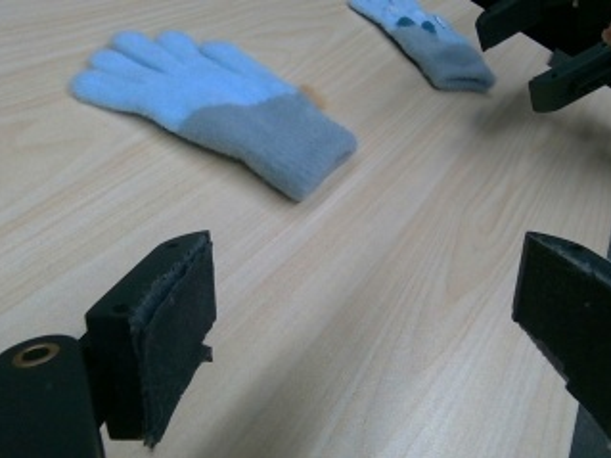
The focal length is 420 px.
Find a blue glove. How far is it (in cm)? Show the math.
Position in the image: (198, 87)
Opposite edges: (106, 49), (344, 159)
Size in pixels = √((344 − 106)² + (159 − 49)²) = 262 px
True size ≈ 13.4 cm
Depth = focal length × true size / size in pixels = 420 × 13.4 / 262 = 21.5 cm
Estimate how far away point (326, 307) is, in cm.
16.8
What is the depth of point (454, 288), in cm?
19.5
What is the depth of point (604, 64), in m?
0.211
